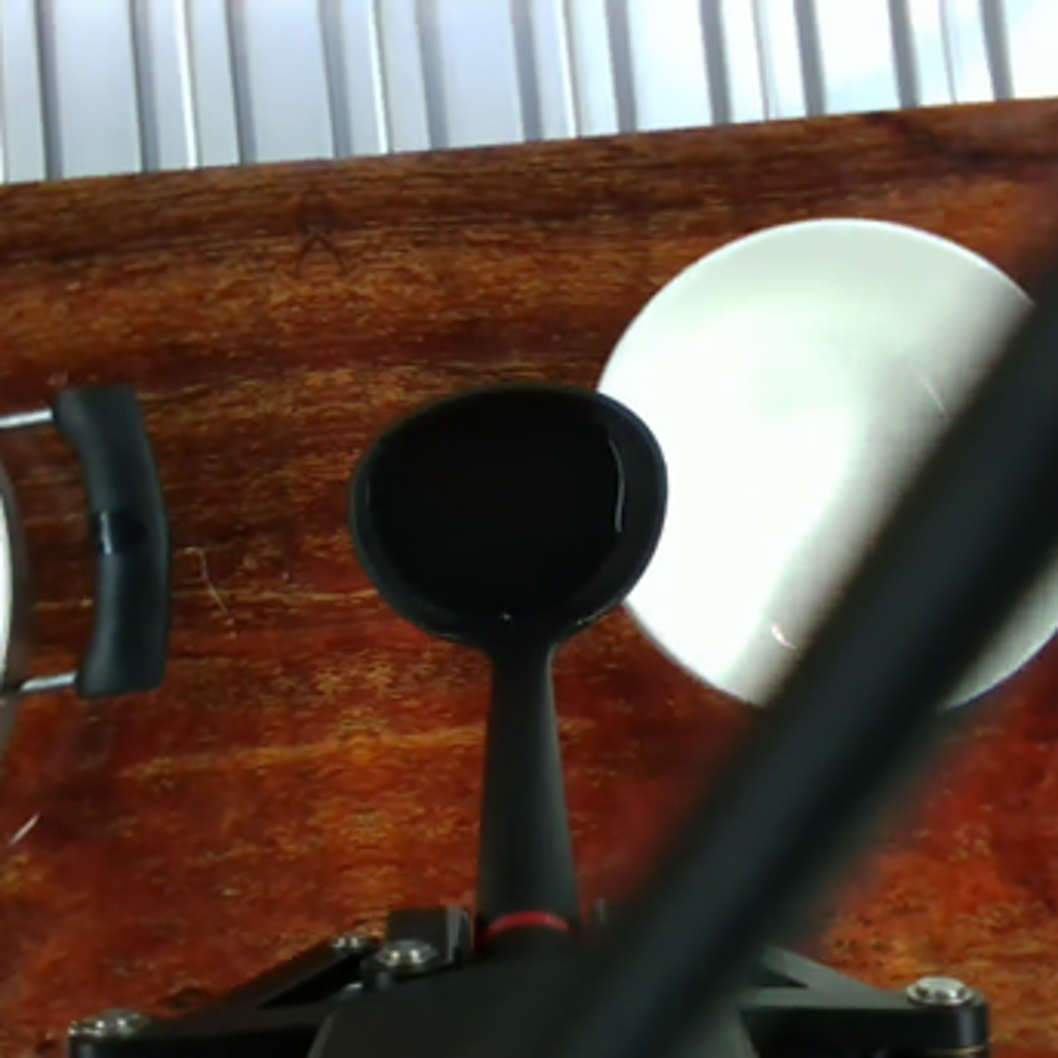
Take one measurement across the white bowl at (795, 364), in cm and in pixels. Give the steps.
Real span ≈ 16.8 cm
Opposite edges: (633, 612), (890, 225)
Span in the image = √((890 - 633)² + (612 - 225)²) = 465 px
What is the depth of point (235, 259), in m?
0.582
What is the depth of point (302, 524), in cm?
57.2
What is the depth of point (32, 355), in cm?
57.6
